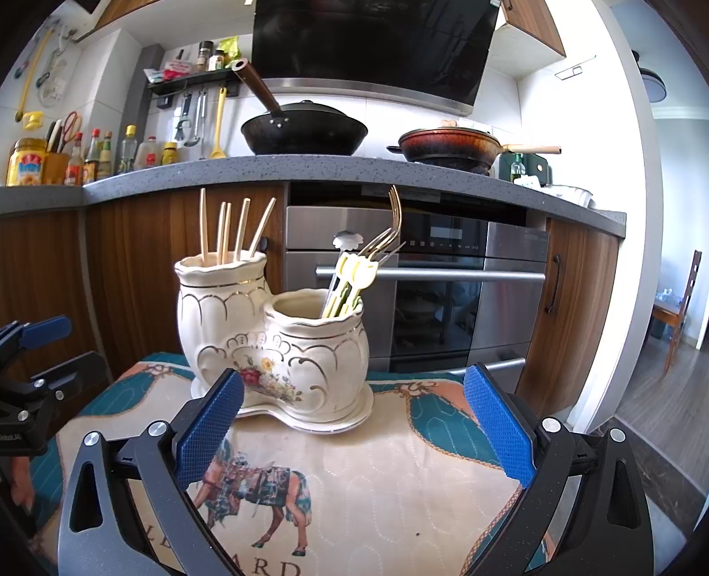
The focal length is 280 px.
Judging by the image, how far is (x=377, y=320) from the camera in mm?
516

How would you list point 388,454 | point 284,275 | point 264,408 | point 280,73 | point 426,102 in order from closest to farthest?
point 388,454
point 264,408
point 284,275
point 280,73
point 426,102

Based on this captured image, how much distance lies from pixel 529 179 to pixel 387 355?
663 millimetres

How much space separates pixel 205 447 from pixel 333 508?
0.135 m

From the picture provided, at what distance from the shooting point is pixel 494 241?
0.515m

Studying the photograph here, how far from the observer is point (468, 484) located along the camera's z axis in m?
0.160

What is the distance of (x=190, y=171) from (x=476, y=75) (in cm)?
109.2

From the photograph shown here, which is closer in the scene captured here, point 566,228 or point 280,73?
point 566,228

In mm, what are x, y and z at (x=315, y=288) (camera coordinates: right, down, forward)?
(-68, 1, 480)

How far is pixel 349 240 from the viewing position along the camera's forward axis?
0.255 m

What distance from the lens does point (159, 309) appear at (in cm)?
43.9

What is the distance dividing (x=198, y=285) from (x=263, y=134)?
555mm

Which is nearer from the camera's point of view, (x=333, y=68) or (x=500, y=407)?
(x=500, y=407)

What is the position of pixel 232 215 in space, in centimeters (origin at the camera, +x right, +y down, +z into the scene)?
(-20.7, -12.5, 42.6)

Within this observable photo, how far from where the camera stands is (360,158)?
0.410m

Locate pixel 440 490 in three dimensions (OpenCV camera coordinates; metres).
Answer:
(0.065, 0.152, 0.159)

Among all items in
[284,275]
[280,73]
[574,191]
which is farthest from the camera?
[280,73]

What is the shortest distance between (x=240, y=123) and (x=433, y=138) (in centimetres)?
71.1

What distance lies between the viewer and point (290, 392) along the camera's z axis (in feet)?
0.653

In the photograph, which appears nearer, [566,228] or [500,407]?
[500,407]

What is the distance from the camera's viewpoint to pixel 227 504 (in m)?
0.136

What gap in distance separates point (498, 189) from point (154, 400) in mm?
636

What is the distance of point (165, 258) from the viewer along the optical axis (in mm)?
420
